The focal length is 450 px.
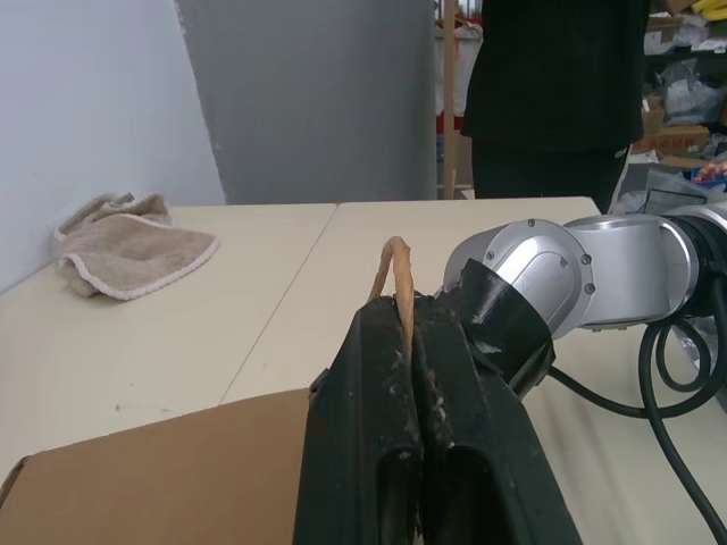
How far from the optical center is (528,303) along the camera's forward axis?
194mm

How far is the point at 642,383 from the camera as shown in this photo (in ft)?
0.810

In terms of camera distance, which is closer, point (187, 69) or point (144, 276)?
point (144, 276)

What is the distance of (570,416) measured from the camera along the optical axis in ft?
1.096

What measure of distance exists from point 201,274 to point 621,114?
2.668ft

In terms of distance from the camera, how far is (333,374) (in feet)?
0.231

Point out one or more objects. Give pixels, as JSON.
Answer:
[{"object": "person", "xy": [557, 92]}]

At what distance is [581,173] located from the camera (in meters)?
0.891

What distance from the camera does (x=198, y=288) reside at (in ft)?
1.891

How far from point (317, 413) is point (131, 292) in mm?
583

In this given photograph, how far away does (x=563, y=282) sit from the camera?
20.4 centimetres

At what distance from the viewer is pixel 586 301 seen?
8.42 inches

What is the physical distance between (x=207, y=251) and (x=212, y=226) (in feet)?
0.375

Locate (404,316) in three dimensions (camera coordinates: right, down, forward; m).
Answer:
(0.007, 0.007, 0.077)

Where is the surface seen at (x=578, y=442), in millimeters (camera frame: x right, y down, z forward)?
(152, 117, 315)

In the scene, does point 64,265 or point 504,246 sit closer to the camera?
point 504,246

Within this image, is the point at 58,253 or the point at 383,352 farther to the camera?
the point at 58,253

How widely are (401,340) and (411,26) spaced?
111.3 cm
